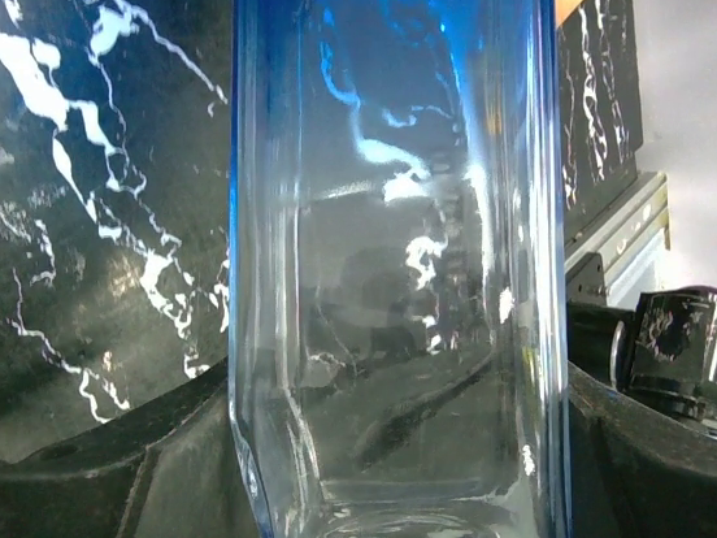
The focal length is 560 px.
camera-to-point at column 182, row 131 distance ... 8.8 in
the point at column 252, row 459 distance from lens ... 3.7 in
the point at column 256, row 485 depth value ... 3.7 in
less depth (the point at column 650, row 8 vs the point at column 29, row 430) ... the point at column 29, row 430
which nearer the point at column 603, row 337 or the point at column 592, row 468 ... the point at column 592, row 468
